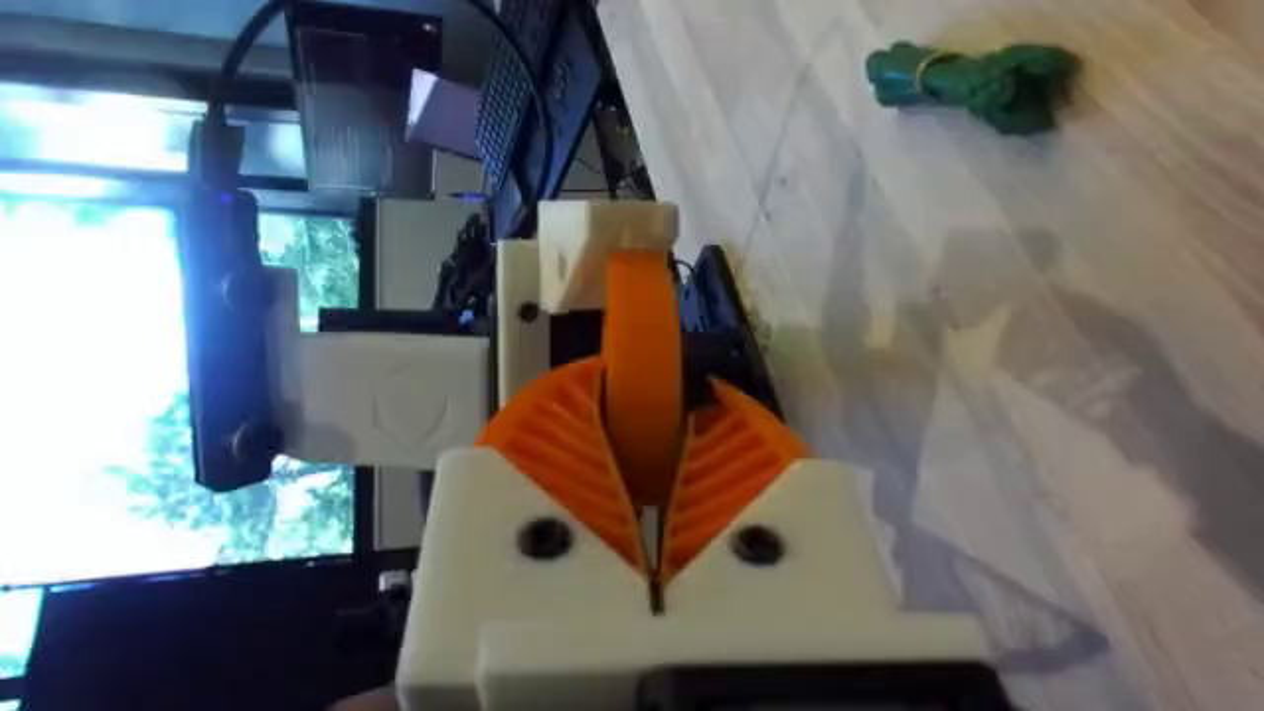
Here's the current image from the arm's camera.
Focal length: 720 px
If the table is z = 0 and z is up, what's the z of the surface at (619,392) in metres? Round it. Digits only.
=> 0.19
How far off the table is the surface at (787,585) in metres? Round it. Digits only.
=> 0.19
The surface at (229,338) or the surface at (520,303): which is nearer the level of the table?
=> surface at (520,303)
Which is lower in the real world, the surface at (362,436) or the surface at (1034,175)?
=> surface at (1034,175)
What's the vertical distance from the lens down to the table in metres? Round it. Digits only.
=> 0.24
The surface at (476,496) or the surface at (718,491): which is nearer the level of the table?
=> surface at (718,491)
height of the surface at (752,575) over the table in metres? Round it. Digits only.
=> 0.19
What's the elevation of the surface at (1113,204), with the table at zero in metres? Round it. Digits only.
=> 0.00
